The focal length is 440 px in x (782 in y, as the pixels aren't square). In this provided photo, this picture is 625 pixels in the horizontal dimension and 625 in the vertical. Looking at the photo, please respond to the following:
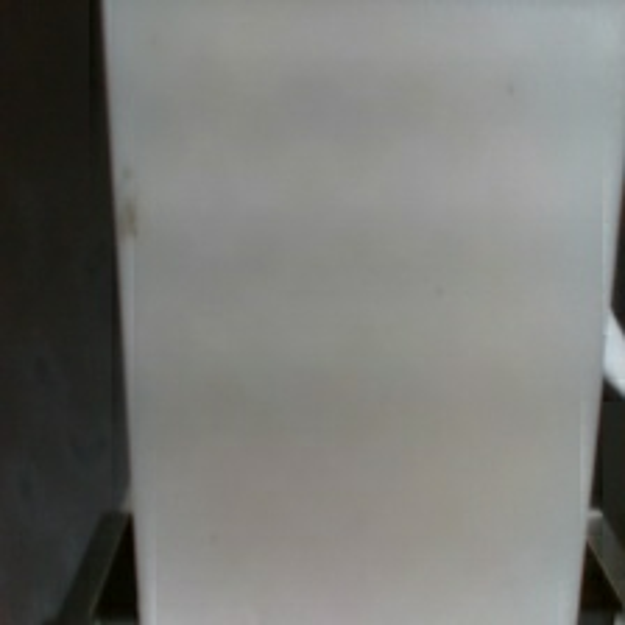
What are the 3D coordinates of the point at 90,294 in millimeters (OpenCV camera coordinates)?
(-110, -4, 216)

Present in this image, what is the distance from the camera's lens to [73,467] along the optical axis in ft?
0.75

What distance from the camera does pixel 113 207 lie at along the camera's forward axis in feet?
0.69

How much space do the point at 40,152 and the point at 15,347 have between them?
0.06 metres

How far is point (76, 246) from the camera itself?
21.1cm

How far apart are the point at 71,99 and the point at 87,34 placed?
0.02m

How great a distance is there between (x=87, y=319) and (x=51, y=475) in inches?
2.08

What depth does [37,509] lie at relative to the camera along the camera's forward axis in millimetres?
230

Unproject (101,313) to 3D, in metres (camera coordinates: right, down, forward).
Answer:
(-0.106, 0.002, 0.218)

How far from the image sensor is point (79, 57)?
0.20m

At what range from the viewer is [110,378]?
22.3 centimetres

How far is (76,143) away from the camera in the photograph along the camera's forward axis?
20.4 cm

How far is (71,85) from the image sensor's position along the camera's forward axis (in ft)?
0.66

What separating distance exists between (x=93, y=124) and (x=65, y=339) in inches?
2.43

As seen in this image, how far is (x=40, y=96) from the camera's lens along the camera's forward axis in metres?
0.20

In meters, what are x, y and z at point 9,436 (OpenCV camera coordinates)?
(-0.156, 0.037, 0.224)

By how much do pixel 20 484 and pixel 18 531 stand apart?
0.053 feet
